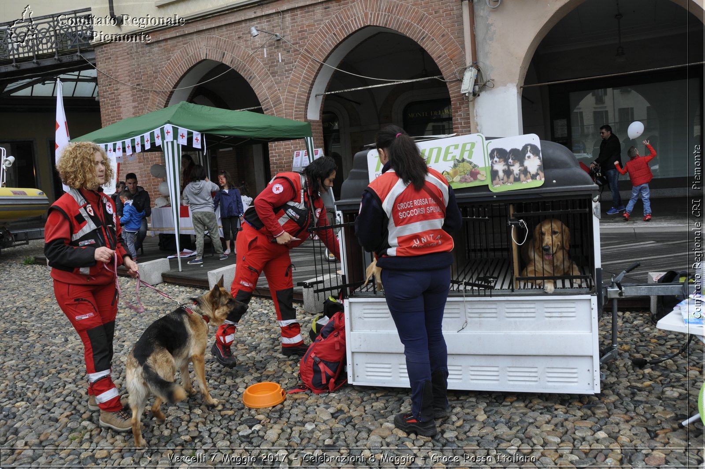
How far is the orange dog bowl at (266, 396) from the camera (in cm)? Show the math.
Edges: (242, 396), (285, 393)
Real size ≈ 33.4 cm
Size in the image = sqrt((285 - 242)^2 + (396 - 393)^2) = 43 px
Focal length ≈ 540 px
Distance from the camera = focal length * real size / size in the image = 540 * 33.4 / 43 = 419.4 cm
